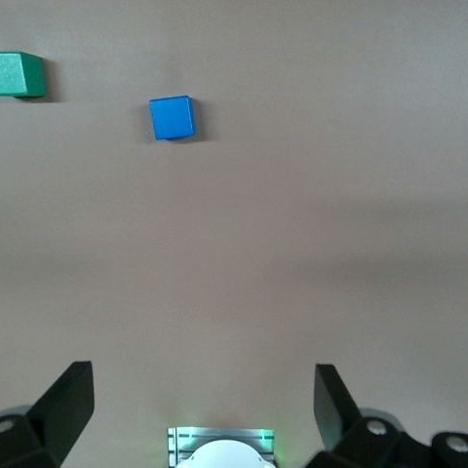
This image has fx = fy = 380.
What's the left-right separation from the fingertips to the blue block near x=171, y=112?

Left: 0.065 meters

In the approach direction, what's the distance between the fingertips and the blue block near x=171, y=112?

0.334 meters

